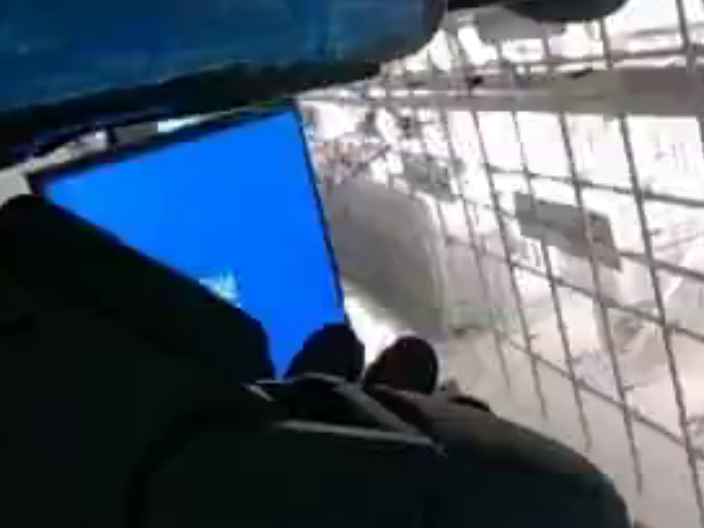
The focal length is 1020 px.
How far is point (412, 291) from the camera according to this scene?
20.448 feet

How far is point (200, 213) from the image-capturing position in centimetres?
150.7

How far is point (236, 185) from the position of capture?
151.8cm

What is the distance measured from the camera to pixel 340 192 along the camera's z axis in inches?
249.46

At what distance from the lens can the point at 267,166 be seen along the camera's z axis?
60.23 inches

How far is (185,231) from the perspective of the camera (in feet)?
4.934
